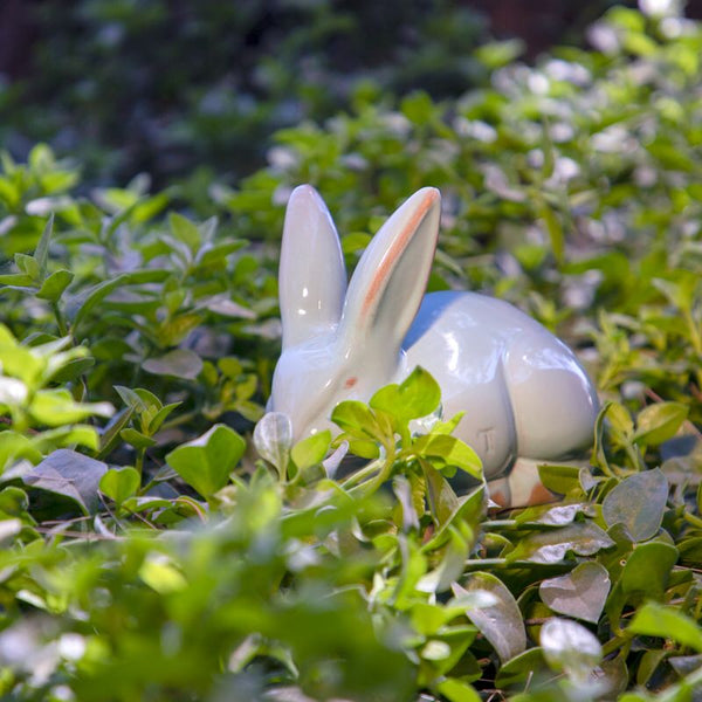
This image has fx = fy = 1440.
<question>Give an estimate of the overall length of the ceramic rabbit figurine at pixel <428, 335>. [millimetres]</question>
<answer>about 170 millimeters</answer>
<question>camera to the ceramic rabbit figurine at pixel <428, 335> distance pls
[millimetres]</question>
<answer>about 688 millimeters</answer>
